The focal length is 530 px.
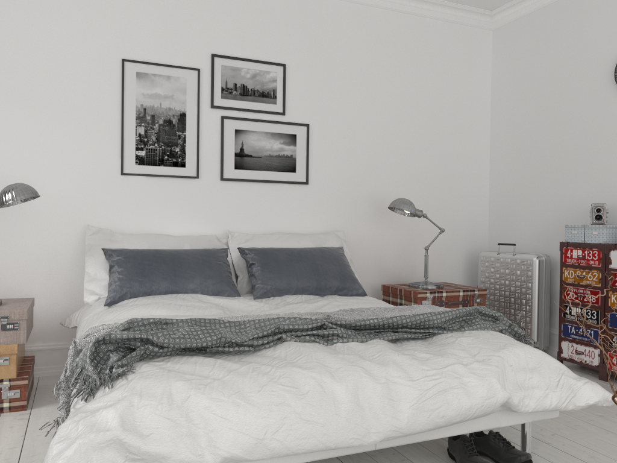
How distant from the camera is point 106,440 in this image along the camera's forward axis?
1.53 meters

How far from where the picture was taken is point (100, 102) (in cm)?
369

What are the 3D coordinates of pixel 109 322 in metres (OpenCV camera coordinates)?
(-1.03, 0.47, 2.76)

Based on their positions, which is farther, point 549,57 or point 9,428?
point 549,57

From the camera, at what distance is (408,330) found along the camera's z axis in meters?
2.51

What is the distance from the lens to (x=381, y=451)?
96.7 inches

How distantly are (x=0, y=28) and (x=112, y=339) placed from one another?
8.51 feet

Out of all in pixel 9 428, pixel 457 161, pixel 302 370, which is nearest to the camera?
pixel 302 370

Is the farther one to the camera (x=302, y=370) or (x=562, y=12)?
(x=562, y=12)

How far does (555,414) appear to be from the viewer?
7.66 ft

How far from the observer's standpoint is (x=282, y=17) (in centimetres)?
421

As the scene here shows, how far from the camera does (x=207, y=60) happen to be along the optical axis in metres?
3.98

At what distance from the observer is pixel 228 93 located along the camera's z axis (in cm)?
404

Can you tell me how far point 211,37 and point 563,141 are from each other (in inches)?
114

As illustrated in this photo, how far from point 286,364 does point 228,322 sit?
50cm

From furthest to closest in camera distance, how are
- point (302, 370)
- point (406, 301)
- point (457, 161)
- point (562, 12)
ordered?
point (457, 161)
point (562, 12)
point (406, 301)
point (302, 370)

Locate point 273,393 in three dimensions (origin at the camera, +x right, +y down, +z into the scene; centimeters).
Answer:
(-12, 55, 180)

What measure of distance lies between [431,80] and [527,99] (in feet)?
2.75

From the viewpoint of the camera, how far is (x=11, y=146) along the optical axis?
3.48 m

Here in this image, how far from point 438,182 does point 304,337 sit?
295 centimetres

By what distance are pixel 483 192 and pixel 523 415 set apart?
3102 millimetres

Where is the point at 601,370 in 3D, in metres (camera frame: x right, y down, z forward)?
(2.00, 0.95, 3.65)

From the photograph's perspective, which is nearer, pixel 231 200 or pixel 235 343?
pixel 235 343
